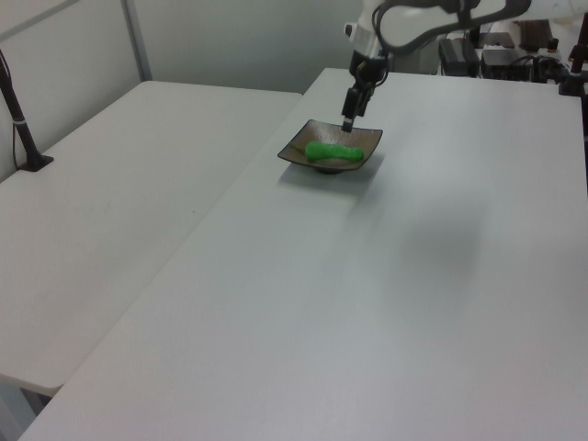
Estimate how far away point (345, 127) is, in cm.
120.9
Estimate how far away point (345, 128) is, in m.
1.208
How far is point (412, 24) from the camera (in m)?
0.951
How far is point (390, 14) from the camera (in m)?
0.964
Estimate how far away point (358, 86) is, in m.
1.167
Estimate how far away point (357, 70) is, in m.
1.150
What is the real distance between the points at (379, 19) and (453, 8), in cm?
13.0
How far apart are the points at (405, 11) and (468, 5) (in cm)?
10.3
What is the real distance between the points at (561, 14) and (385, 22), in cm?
28.0
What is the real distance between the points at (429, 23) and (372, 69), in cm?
21.0
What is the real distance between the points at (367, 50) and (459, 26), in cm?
22.7
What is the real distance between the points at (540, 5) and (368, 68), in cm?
35.1
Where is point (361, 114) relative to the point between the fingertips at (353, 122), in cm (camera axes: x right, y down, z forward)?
2.2, -2.4, 3.0
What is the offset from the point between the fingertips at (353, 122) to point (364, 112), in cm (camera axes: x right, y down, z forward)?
2.8, -2.7, 2.4
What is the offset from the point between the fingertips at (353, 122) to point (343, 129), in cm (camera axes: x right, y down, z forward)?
-2.6, 2.1, -4.3
